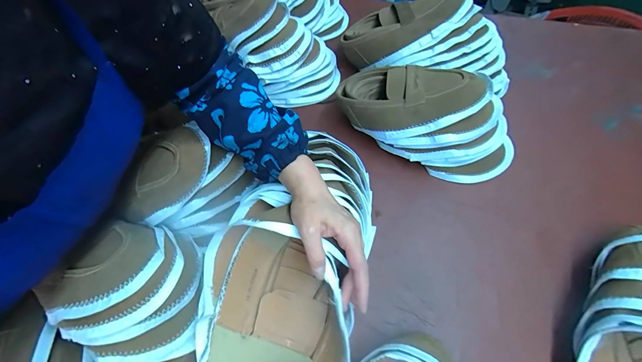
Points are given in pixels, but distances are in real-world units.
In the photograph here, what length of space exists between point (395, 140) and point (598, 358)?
16.45 inches

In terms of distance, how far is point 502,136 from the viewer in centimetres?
57.6

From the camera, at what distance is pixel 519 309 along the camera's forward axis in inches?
19.19

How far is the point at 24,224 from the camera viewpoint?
41.2 centimetres

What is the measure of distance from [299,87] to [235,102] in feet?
0.978

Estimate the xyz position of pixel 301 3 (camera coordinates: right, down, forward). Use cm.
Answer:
(-4.8, -43.7, 72.1)

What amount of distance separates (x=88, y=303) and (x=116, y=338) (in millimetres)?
54

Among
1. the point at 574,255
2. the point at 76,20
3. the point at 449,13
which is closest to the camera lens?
the point at 76,20

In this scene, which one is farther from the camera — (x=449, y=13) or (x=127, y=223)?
(x=449, y=13)

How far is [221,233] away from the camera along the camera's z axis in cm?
37.8

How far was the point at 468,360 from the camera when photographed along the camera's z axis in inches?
18.28

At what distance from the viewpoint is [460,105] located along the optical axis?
1.589 feet

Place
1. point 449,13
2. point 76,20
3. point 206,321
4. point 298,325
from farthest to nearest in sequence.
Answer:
point 449,13
point 298,325
point 206,321
point 76,20

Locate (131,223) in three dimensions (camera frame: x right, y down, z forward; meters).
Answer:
(-0.301, 0.067, 0.465)

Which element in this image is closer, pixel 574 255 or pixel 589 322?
pixel 589 322

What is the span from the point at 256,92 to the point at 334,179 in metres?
0.167

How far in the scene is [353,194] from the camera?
17.77 inches

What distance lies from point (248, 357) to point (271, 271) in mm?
106

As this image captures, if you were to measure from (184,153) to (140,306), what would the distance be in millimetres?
209

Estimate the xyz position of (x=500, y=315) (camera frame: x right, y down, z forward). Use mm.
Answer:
(301, 225, 490)

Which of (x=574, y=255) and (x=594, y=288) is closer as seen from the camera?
(x=594, y=288)

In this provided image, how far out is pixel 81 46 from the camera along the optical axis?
8.74 inches

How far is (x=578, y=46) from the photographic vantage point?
786mm
